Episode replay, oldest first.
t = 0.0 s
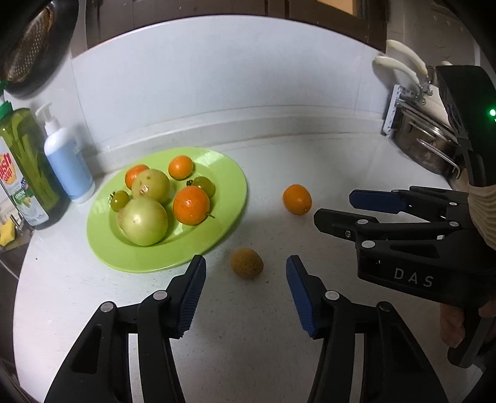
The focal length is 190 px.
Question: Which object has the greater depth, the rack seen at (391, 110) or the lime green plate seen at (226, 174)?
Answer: the rack

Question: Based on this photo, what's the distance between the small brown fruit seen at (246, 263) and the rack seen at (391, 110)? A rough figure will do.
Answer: 54 centimetres

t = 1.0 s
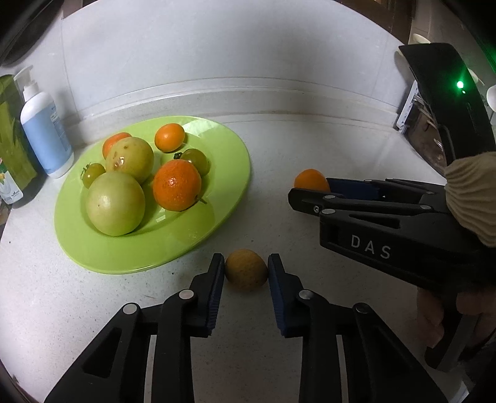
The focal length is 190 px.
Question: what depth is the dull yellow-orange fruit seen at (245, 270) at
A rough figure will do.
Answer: 11 centimetres

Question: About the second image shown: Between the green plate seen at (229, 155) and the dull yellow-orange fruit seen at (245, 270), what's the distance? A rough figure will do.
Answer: 12 centimetres

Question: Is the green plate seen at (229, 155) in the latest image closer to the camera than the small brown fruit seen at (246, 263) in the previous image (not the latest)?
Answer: no

